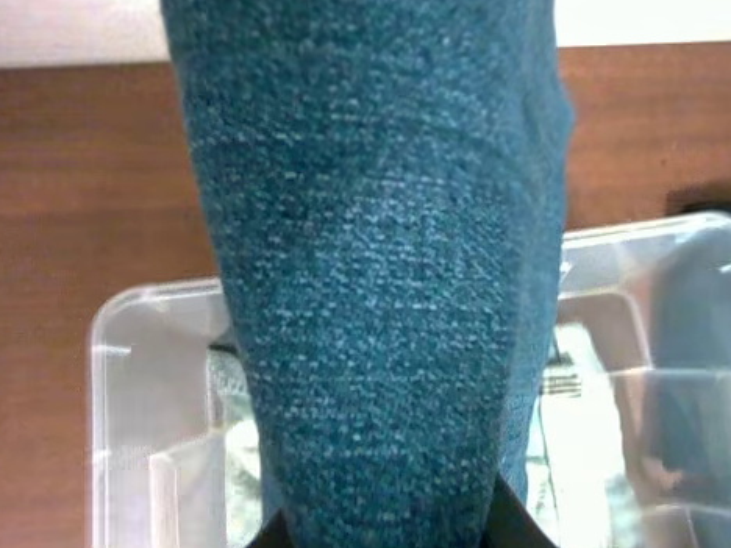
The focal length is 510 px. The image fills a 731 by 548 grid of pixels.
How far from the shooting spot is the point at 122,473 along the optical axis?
297mm

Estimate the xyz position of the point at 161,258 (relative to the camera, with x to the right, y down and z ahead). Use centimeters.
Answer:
(-17.3, -1.3, 45.0)

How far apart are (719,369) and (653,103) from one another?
267 mm

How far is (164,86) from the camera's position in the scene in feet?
1.616

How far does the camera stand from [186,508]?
0.349m

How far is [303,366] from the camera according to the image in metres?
0.063

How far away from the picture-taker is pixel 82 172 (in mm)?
476

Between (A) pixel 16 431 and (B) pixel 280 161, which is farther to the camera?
(A) pixel 16 431

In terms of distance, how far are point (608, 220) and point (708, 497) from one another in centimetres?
22.7

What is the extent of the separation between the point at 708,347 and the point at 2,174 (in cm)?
59.7

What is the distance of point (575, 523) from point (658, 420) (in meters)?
0.114

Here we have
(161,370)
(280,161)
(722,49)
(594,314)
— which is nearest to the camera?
(280,161)

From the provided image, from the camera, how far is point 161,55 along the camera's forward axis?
49.4 centimetres

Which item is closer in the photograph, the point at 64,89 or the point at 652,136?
the point at 652,136

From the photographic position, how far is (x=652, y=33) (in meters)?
0.464

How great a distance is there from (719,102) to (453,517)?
1.773 ft

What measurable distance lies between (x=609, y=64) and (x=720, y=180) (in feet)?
0.491

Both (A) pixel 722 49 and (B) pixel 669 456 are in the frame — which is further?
(A) pixel 722 49

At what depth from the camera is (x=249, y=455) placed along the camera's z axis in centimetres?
37.0

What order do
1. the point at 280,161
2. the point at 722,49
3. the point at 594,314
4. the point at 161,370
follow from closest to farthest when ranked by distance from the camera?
the point at 280,161
the point at 161,370
the point at 594,314
the point at 722,49

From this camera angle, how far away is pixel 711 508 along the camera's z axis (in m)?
0.332

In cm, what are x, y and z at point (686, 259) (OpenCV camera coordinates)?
(22.2, -1.0, 33.2)

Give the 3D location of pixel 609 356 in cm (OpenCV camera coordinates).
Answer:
(20.1, 6.8, 39.9)
